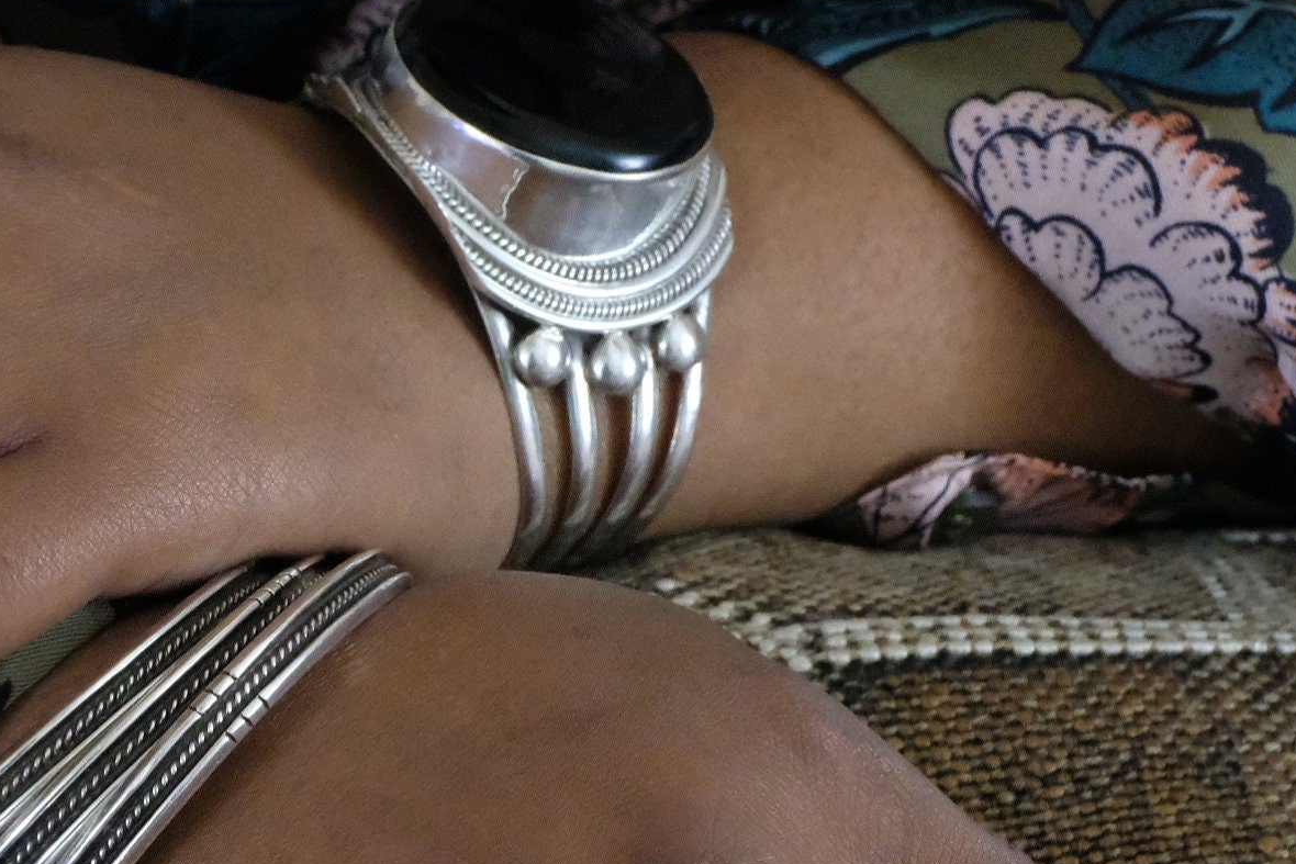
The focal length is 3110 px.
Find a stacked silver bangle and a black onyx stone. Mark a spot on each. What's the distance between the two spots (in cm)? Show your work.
Stacked silver bangle: at (91, 796), depth ≈ 29.7 cm
Black onyx stone: at (556, 75), depth ≈ 32.1 cm
Offset across the image ≈ 8.8 cm
Depth offset = 32.1 - 29.7 = 2.4 cm
Distance = √(offset across the image² + depth offset²) = √(8.8² + 2.4²) = 9.1 cm
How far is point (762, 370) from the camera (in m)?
0.344
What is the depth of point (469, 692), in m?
0.298
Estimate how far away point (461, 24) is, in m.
0.324
